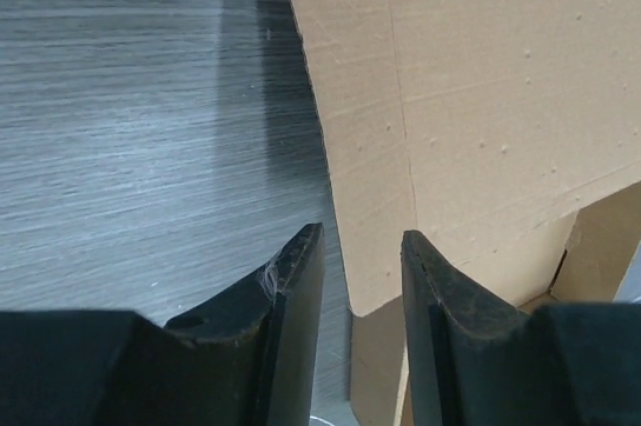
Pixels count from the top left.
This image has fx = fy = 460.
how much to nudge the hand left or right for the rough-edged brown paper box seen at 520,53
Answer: 8.5cm right, approximately.
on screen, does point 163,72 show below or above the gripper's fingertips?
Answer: Point 163,72 appears above the gripper's fingertips in the photo.
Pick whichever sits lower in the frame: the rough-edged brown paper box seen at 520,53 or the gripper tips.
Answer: The gripper tips are lower in the frame.
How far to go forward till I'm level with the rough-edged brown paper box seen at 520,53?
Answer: The rough-edged brown paper box seen at 520,53 is 12.7cm ahead.
